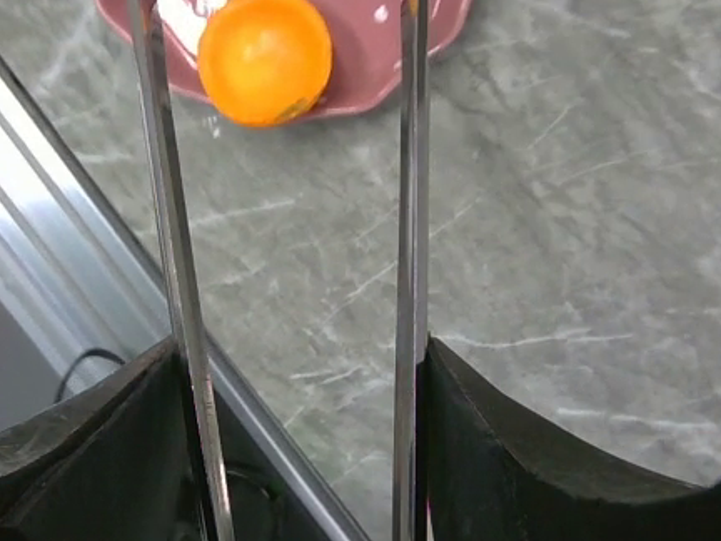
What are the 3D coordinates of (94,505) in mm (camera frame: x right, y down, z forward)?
(-35, 31, 84)

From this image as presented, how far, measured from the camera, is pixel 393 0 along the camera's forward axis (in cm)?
30.8

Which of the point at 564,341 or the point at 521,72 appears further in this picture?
the point at 564,341

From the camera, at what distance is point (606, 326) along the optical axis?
354 mm

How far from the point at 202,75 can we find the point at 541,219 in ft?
0.598

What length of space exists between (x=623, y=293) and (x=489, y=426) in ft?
0.925

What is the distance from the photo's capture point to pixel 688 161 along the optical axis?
327 millimetres

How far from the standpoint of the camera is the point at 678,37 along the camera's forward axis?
312mm

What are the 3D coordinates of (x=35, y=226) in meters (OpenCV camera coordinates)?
(-0.186, -0.025, 0.366)

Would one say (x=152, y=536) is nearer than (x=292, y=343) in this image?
Yes

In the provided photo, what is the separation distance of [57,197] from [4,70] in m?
0.074

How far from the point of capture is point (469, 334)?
0.362 metres

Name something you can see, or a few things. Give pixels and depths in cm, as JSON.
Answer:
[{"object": "orange slice", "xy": [264, 54], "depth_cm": 29.0}]

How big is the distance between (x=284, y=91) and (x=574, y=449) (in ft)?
0.780

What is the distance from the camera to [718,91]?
0.317 metres

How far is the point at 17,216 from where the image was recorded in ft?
1.198

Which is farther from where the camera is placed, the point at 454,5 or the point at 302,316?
the point at 302,316

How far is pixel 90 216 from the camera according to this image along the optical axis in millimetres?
362
